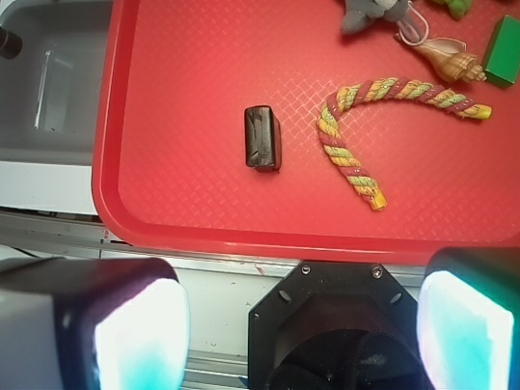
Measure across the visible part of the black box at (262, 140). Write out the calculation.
True size ~ 5.2 cm
Opposite edges: (262, 105), (263, 171)
Size in pixels = sqrt((263 - 262)**2 + (171 - 105)**2) = 66 px
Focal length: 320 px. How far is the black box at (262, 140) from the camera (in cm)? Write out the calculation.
Distance = focal length * true size / size in pixels = 320 * 5.2 / 66 = 25.2 cm
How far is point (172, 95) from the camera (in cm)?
30.2
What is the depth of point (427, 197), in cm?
28.6
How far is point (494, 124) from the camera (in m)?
0.29
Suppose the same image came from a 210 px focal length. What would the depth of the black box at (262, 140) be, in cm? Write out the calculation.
Distance = focal length * true size / size in pixels = 210 * 5.2 / 66 = 16.5 cm
